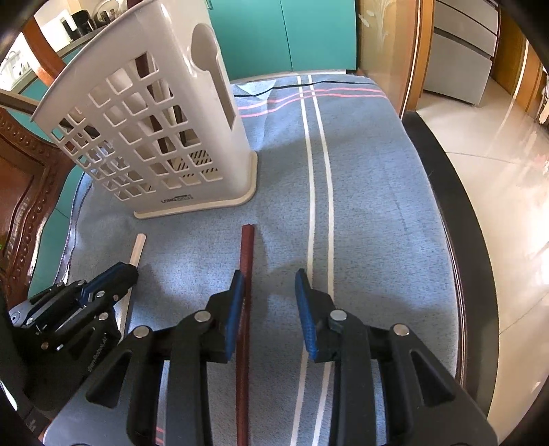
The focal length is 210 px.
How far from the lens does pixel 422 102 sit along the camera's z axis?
0.90 m

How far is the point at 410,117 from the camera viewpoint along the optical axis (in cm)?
82.1

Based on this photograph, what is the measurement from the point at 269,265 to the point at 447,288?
0.12 m

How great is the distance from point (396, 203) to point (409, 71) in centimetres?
81.9

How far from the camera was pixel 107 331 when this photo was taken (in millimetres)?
83

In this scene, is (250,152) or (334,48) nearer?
(250,152)

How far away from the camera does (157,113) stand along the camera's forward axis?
91 millimetres

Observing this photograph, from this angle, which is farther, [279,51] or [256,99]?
[279,51]

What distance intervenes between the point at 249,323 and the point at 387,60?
1.13 m

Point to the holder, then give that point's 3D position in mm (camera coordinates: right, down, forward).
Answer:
(154, 130), at (-72, -57, 106)

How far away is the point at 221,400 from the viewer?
100 millimetres

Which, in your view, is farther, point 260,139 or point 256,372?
point 260,139

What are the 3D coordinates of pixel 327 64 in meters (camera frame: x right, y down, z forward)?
(0.358, -1.030, 1.055)

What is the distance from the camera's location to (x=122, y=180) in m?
0.14

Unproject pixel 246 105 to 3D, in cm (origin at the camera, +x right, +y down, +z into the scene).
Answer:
(-3.0, -14.2, 22.6)

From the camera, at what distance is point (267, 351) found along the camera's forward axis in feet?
0.37

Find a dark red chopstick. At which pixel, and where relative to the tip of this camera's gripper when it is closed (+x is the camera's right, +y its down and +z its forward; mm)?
(246, 254), offset (-18, -15, 14)

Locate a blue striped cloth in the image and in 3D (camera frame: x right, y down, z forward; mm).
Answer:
[360, 172], at (69, -40, 151)

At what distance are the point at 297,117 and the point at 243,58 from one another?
1.26 meters

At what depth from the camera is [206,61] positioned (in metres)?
0.10
